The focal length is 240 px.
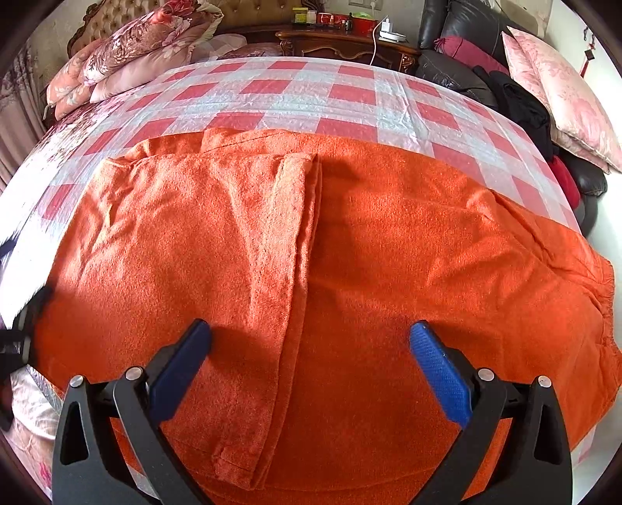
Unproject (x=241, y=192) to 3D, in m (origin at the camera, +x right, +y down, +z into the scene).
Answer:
(-0.038, -0.035, 0.118)

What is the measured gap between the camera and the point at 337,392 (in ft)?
0.28

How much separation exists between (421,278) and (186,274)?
0.364 ft

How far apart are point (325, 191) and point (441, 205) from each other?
6.1 centimetres

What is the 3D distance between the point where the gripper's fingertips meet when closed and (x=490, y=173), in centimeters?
20.8

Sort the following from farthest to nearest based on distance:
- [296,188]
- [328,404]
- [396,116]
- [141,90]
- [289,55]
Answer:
[289,55] > [141,90] > [396,116] > [296,188] > [328,404]

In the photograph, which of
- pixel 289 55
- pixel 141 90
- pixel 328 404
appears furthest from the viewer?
pixel 289 55

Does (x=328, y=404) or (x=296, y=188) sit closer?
(x=328, y=404)

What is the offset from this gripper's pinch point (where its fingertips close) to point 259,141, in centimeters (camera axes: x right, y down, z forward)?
(-3.4, -10.7, 0.0)

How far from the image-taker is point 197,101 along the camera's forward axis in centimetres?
20.8

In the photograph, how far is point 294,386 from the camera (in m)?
0.09

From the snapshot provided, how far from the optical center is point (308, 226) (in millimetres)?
107

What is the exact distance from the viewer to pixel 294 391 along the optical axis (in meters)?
0.08

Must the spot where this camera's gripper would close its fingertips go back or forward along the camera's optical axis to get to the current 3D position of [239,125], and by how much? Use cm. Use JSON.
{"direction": "forward", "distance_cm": 4.9}

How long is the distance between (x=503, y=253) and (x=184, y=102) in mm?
335

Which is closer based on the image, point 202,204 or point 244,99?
point 202,204

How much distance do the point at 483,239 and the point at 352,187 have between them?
3.05 inches

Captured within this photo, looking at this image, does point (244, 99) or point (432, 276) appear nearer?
point (432, 276)

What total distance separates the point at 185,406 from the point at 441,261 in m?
0.14

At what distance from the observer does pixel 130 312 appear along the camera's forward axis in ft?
0.30

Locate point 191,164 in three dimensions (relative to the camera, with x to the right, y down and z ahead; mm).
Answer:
(-77, -60, 129)

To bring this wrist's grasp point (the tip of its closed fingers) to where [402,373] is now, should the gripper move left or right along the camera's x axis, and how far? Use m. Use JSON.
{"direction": "right", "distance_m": 0.036}

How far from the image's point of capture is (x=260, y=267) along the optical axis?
4.05 inches

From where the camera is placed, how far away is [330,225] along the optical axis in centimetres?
11.2

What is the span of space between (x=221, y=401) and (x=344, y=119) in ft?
0.72

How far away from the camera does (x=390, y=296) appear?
10.0cm

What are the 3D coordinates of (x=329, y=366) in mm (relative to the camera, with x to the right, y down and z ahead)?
(6, 44, 90)
